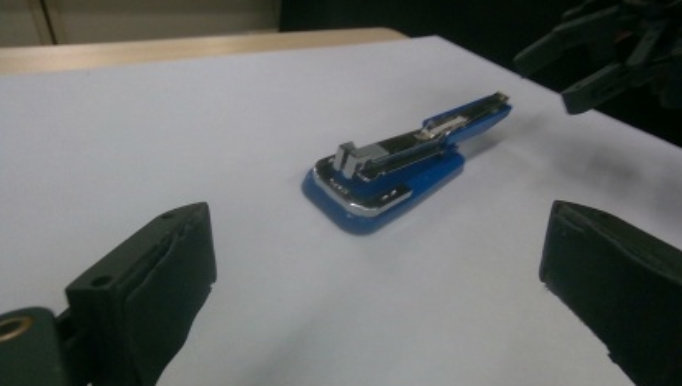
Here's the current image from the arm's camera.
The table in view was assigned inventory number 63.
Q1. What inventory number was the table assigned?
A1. Number 63

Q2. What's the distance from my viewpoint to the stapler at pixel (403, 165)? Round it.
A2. 23 centimetres

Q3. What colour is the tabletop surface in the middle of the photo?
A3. White or pale grey

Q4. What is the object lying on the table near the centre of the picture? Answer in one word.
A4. Stapler

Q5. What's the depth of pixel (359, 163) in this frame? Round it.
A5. 20 centimetres

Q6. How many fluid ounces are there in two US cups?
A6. 16 fluid ounces

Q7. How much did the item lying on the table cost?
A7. I can't tell its price from the photo.

